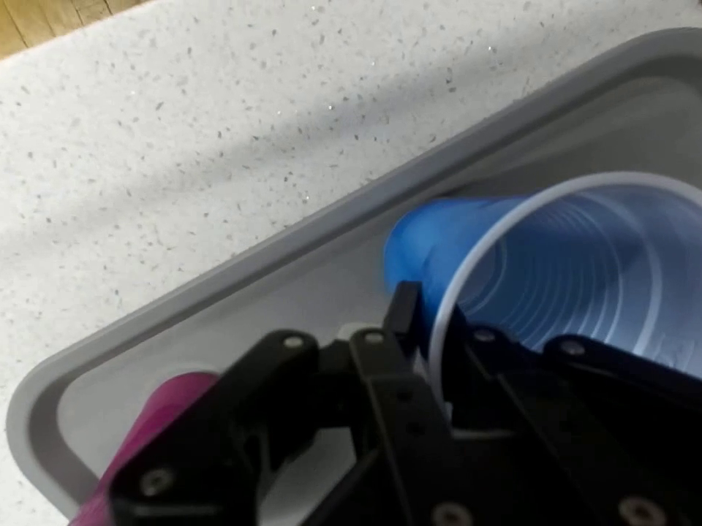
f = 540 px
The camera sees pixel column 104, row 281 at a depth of 262 mm.
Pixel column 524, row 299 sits 233 mm from the camera.
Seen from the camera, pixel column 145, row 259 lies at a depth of 261 mm.
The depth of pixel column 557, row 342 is 128 mm.
